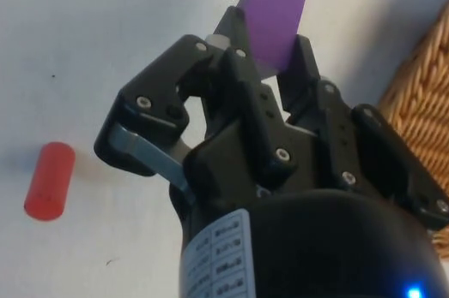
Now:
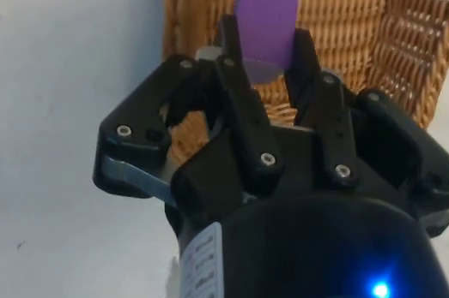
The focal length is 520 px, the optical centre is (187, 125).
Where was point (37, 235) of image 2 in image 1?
[131, 256]
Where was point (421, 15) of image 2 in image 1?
out of view
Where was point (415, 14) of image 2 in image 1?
out of view
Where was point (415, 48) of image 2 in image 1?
out of view
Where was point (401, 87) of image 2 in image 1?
out of view
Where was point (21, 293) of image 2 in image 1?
out of view
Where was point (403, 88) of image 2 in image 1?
out of view
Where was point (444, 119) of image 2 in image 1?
out of view
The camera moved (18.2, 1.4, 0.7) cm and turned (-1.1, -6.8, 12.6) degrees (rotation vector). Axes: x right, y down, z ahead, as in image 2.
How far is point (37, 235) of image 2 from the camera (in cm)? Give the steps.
Match in image 1: (131, 256)
Lens distortion: small
With the camera's turn undone = (131, 256) rotated by (1.1, 6.8, -12.6) degrees = (221, 247)
Disparity in x = 221 - 37 = 184 px
Pixels from centre = 221 - 187 = 34 px
Depth = (focal length * move right - pixels from centre * move ahead) / disparity = (520 * 18.2 - 34 * 0.7) / 184 = (9464 - 23.8) / 184 = 9440.2 / 184 = 51.3 cm
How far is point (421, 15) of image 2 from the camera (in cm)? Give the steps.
Match in image 1: out of view, so can't triangulate
Depth ~ 35.3 cm
